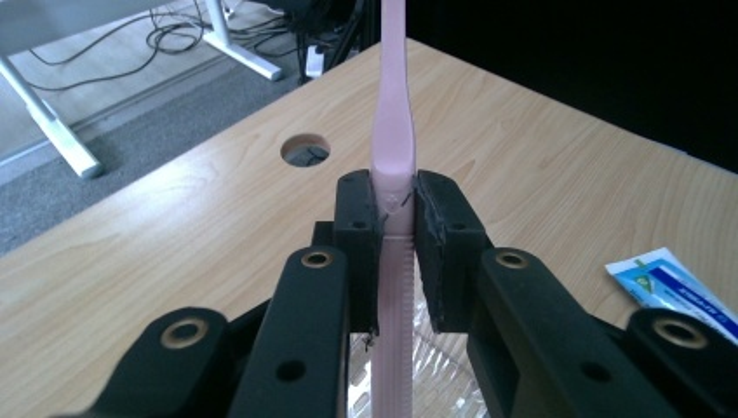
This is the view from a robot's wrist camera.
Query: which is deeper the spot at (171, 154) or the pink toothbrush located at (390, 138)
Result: The spot at (171, 154).
